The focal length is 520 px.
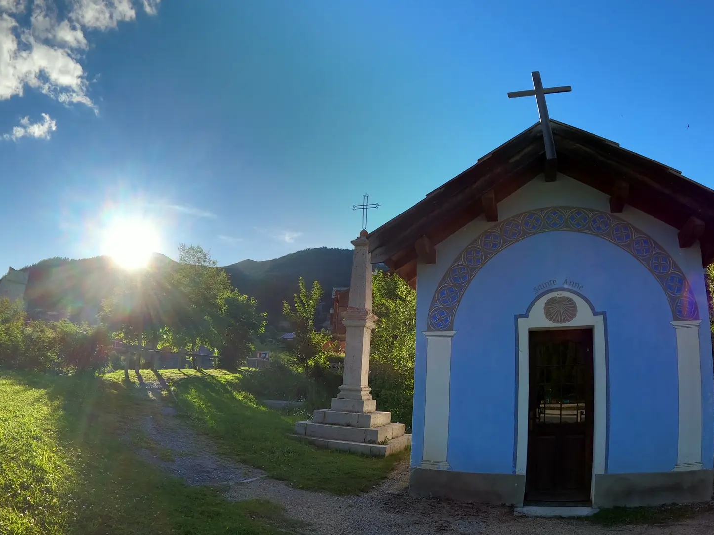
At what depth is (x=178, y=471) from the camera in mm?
7549

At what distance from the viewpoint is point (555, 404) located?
7.08 m

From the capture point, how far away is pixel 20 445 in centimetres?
593

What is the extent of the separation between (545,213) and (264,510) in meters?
5.25

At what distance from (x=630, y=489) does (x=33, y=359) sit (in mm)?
14161

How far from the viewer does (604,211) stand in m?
7.11

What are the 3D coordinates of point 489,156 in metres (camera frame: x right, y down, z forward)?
(1.77, -1.48, 7.03)

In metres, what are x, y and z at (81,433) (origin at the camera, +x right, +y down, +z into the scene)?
(-4.02, 2.42, 7.56)

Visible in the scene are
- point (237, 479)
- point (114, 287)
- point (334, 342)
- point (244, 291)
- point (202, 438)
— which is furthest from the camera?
point (244, 291)

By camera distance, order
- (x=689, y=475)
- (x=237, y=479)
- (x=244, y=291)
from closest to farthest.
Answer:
(x=689, y=475) → (x=237, y=479) → (x=244, y=291)

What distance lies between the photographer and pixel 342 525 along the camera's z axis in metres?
5.91

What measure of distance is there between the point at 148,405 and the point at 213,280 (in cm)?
1895

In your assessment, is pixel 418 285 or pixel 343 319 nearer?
pixel 418 285

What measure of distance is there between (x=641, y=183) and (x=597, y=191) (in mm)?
626

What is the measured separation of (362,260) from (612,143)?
24.4ft

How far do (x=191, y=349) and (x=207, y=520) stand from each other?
76.2 ft

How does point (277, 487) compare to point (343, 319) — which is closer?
point (277, 487)

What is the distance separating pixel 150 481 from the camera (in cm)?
630

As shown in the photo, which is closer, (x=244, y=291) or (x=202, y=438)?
(x=202, y=438)

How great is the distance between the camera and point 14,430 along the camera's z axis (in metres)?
6.42

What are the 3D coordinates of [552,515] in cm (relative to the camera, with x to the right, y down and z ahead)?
(237, 301, 638)

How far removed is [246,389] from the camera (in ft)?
64.3

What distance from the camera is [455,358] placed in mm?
7079
